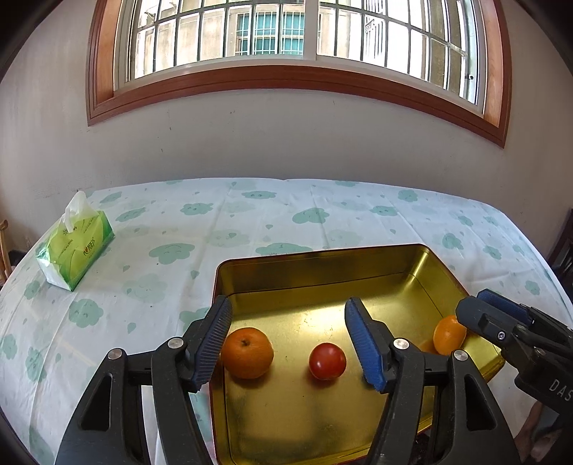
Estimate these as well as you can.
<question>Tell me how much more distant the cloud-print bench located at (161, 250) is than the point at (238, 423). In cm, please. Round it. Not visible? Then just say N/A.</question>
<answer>16</answer>
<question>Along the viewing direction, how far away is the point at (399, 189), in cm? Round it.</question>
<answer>49</answer>
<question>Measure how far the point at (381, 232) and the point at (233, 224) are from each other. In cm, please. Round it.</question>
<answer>24</answer>
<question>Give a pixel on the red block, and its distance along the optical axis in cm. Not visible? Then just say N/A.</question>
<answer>N/A</answer>
